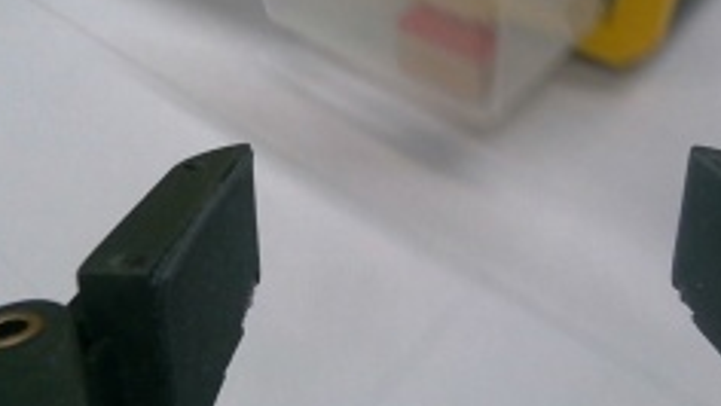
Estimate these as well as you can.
**Question:** Range to the surface at column 111, row 364 in cm? No need to be exact. Leave out the unit.
**Answer:** 7

**Question:** how far away is the surface at column 371, row 230 from the camera in this shot
Give it in cm. No need to be exact. Leave out the unit.
**Answer:** 23

**Question:** Work out how far the surface at column 490, row 331 is from the camera's viewpoint. Give it in cm. No need to be exact. Leave out the unit.
**Answer:** 20

**Question:** What is the depth separation between the surface at column 633, row 380 and the surface at column 664, row 163, the farther of the two in cm? No need to be exact. Leave out the unit.
**Answer:** 5

